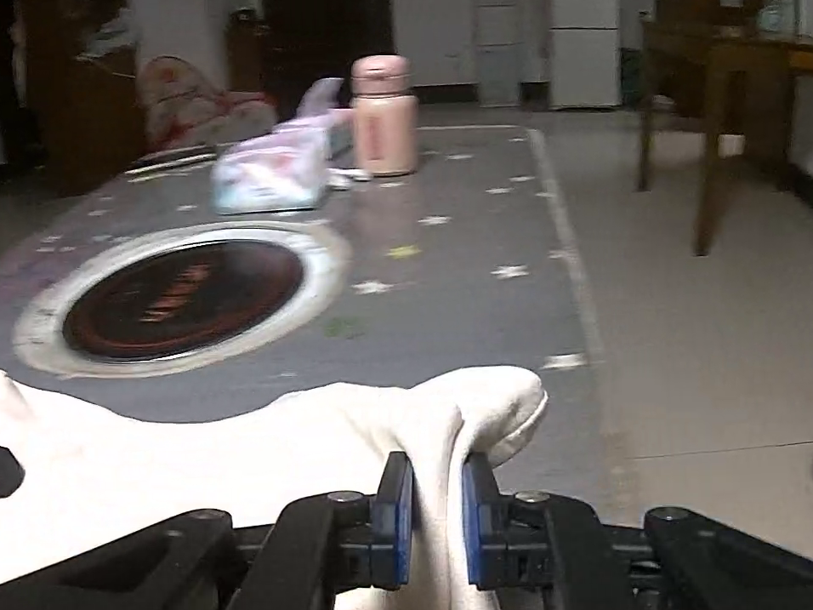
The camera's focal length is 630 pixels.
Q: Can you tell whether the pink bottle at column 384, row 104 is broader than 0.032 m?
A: Yes
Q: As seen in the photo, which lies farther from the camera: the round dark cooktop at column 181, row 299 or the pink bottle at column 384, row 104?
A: pink bottle
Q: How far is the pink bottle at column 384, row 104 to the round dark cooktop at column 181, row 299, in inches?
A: 14
